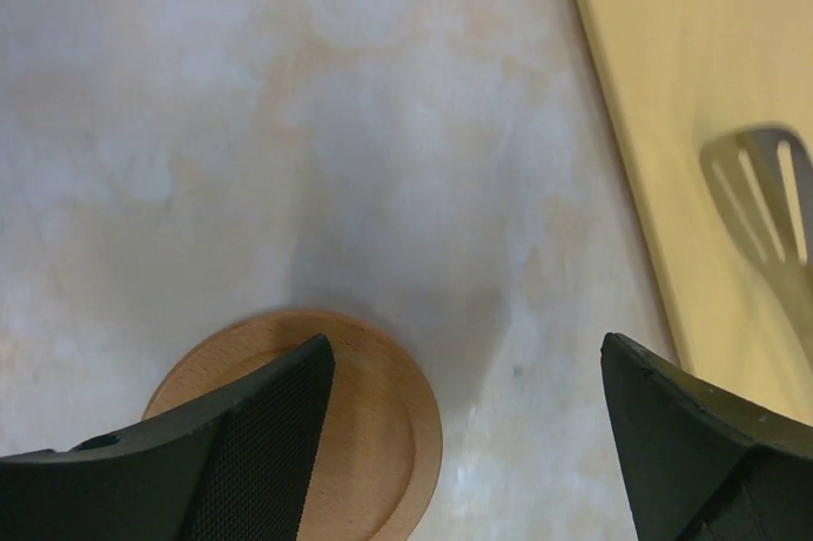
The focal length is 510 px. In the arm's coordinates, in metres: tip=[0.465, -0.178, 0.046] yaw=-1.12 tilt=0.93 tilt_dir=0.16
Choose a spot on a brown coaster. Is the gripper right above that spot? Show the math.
Brown coaster: at (375, 474)
Where the gripper would land: (438, 339)
Error right in the image ≈ -0.021 m
Error up in the image ≈ -0.044 m
Image right, in the arm's axes = (cos(yaw), sin(yaw)) = (cos(-1.12), sin(-1.12)) = (0.436, -0.900)
Image up, in the arm's axes = (-sin(yaw), cos(yaw)) = (0.900, 0.436)
Move = error right × image right + error up × image up = -0.021 × (0.436, -0.900) + (-0.044) × (0.900, 0.436) = (-0.049, 0.000) m
New position = tip + move = (0.465, -0.178) + (-0.049, 0.000) = (0.416, -0.178) m
Distance to move = √((-0.049)² + 0.000²) = 0.049 m
Lined up (within 0.02 m)? 0.049 ≥ 0.02, so no
